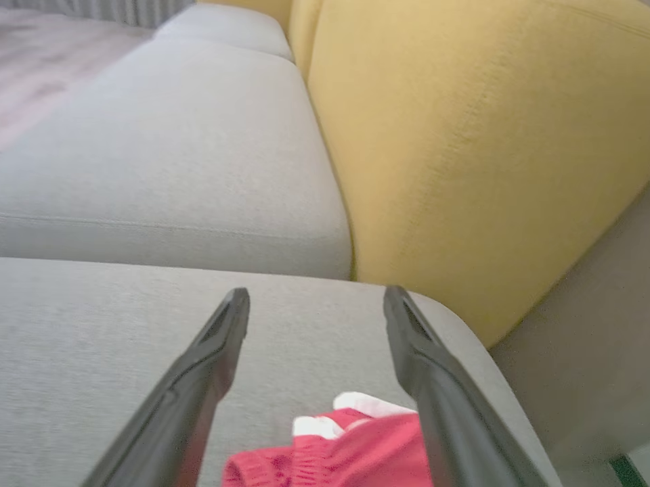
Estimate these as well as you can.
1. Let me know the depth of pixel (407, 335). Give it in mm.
About 85 millimetres.
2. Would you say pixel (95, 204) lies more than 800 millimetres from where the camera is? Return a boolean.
False
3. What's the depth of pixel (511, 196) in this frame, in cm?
About 39.8 centimetres.
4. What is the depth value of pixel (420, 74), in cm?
About 42.7 centimetres.
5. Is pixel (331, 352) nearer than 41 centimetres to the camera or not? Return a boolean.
True
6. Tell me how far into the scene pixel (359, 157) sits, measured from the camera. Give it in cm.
About 58.9 centimetres.
